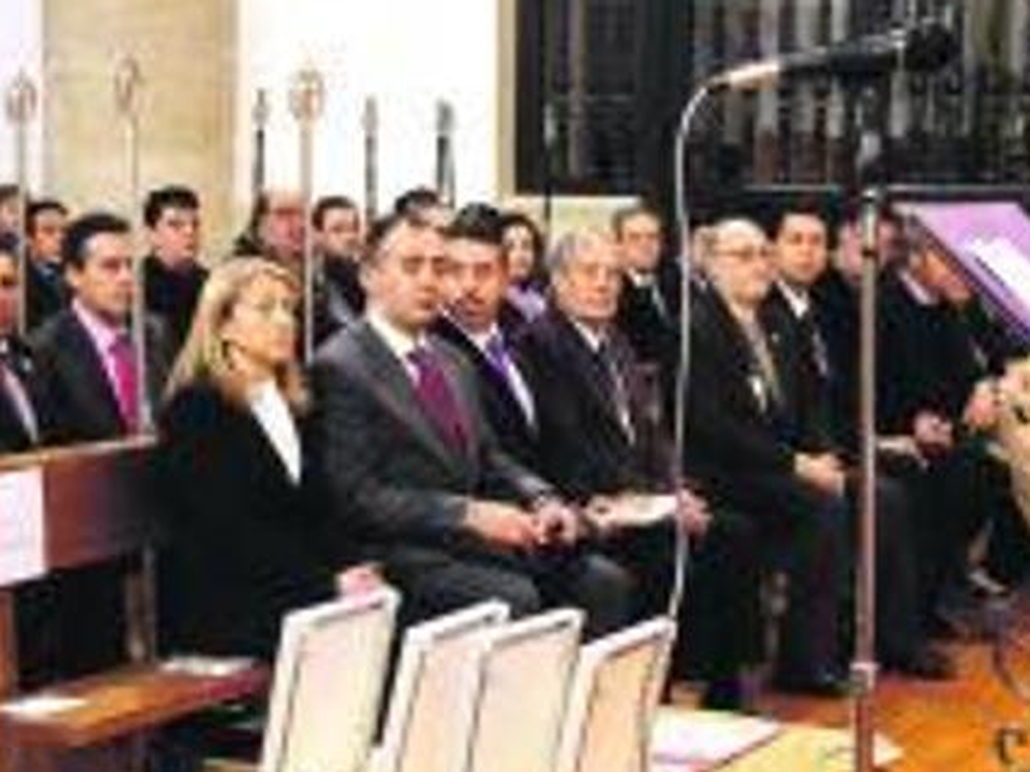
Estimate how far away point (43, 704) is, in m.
4.824
